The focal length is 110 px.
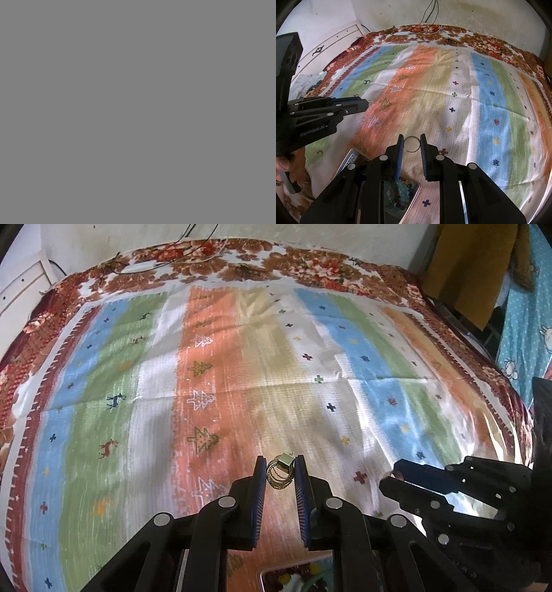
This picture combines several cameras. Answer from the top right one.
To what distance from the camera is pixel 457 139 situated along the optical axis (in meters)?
0.226

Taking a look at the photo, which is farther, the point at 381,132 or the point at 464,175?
the point at 381,132

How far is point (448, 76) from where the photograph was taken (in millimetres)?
358

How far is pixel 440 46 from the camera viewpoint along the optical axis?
0.536 meters

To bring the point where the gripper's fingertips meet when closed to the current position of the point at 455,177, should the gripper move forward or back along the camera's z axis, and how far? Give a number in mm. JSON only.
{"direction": "back", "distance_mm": 71}

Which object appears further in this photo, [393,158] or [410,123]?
[410,123]

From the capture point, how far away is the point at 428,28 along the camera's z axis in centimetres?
70.8

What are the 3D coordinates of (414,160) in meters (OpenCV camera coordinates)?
(0.002, 0.101, 0.211)

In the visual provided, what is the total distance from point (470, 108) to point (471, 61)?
317mm

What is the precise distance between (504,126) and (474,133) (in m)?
0.113

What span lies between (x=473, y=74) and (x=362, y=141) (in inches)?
17.56

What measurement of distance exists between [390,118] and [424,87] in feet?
0.494

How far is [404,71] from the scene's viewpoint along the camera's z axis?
15.92 inches

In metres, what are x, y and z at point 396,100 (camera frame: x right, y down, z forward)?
(-0.053, -0.040, 0.321)

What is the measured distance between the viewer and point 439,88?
1.060 ft

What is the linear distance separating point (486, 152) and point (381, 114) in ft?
0.969

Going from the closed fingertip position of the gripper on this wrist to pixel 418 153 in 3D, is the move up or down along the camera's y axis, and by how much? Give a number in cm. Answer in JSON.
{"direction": "down", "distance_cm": 5.2}

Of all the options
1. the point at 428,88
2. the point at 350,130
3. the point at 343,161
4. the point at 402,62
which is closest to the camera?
the point at 343,161

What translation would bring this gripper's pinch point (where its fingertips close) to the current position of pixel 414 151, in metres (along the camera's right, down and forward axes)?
(0.000, 0.049, 0.093)

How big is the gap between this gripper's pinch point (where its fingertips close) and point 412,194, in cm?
12.1

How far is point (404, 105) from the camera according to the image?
0.991ft

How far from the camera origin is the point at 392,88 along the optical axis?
1.168ft

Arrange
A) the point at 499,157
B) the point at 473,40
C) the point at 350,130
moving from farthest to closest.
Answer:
the point at 473,40 > the point at 350,130 > the point at 499,157

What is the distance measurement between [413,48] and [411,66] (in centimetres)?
21.3

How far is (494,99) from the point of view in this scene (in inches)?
10.92

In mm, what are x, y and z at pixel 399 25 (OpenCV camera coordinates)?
(-144, -886, 800)
